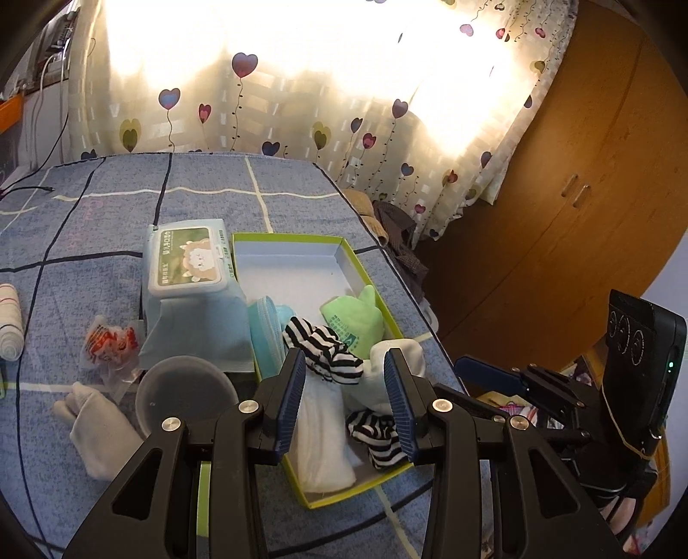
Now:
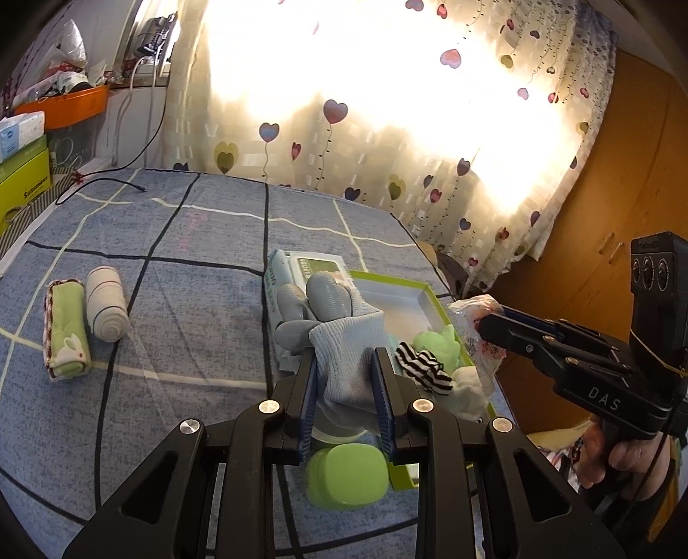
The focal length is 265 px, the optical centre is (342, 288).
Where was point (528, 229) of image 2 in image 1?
[479, 171]
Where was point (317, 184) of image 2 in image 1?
[233, 144]
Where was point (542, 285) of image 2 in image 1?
[499, 230]
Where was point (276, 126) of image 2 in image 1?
[177, 90]
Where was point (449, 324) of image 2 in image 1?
[369, 284]
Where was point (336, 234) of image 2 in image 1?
[239, 194]
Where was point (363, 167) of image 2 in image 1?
[279, 119]
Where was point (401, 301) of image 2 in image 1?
[311, 261]
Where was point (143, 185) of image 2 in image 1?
[51, 185]
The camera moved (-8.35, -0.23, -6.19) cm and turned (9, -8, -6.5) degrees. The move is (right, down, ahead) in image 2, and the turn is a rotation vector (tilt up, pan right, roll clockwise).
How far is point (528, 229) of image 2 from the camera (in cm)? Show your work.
Match in image 1: (479, 171)
Lens distortion: too large to triangulate
Depth by eye ≈ 79.1 cm
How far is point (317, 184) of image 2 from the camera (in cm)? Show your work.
Match in image 1: (233, 144)
Lens distortion: too large to triangulate
Depth by eye ≈ 69.6 cm
